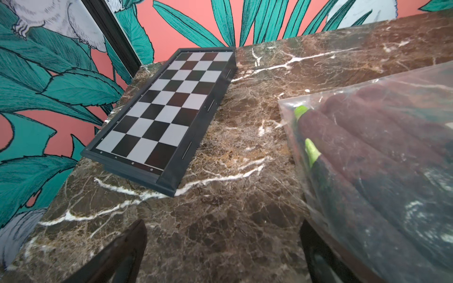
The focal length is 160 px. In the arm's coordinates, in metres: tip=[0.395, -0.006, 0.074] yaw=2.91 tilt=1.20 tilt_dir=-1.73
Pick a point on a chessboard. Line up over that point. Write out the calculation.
Chessboard: pixel (154, 133)
Going straight down, the gripper lands at: (236, 245)
Gap right in the image ~ -0.088 m
Gap up in the image ~ 0.108 m
Image right, in the arm's axes = (cos(yaw), sin(yaw)) = (cos(2.91), sin(2.91)) = (-0.973, 0.230)
Image up, in the arm's axes = (-sin(yaw), cos(yaw)) = (-0.230, -0.973)
Move = gap right * image right + gap up * image up = -0.088 * (-0.973, 0.230) + 0.108 * (-0.230, -0.973) = (0.061, -0.125) m
New position = tip + move = (0.395, -0.006) + (0.061, -0.125) = (0.456, -0.131) m
Length of the move = sqrt(0.061**2 + (-0.125)**2) = 0.139 m
Lined up to begin with (within 0.02 m)? 0.139 >= 0.02, so no
